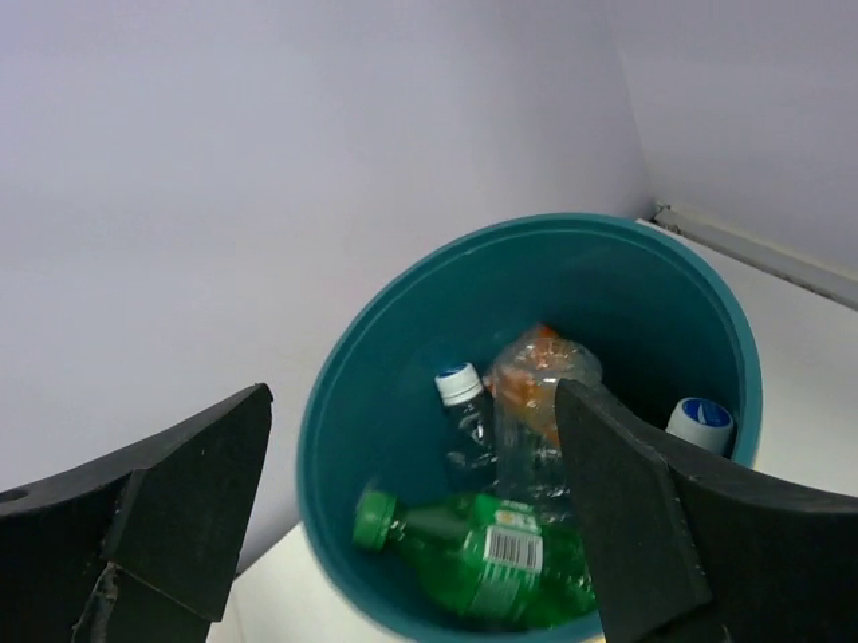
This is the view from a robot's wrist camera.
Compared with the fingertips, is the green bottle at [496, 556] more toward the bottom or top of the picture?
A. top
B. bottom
B. bottom
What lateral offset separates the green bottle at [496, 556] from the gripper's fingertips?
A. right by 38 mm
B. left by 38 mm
A. right by 38 mm
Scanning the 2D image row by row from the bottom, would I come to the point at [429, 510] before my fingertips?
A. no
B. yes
B. yes
